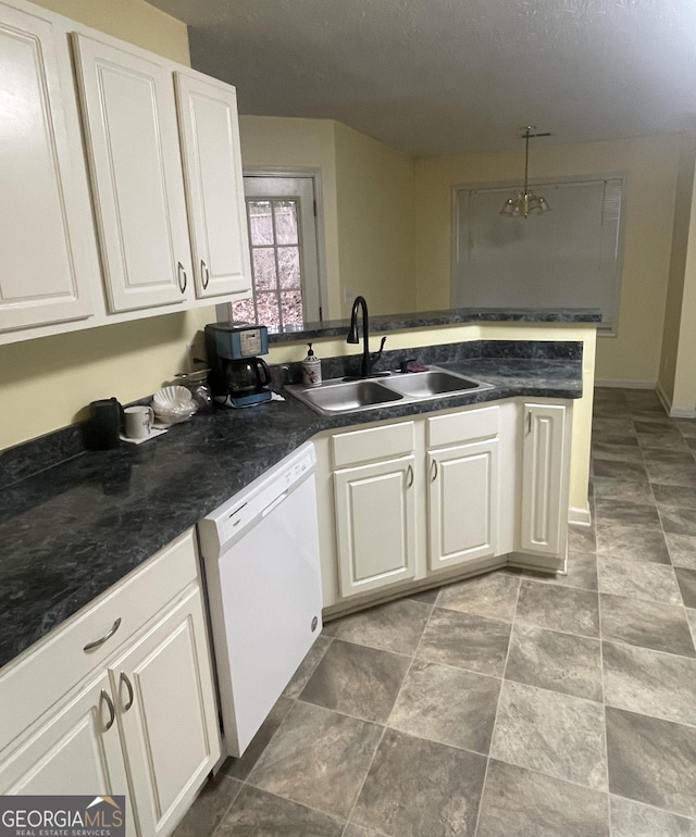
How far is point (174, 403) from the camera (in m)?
2.17
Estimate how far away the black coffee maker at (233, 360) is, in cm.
232.6
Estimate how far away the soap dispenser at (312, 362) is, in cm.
261.9
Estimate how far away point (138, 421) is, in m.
1.99
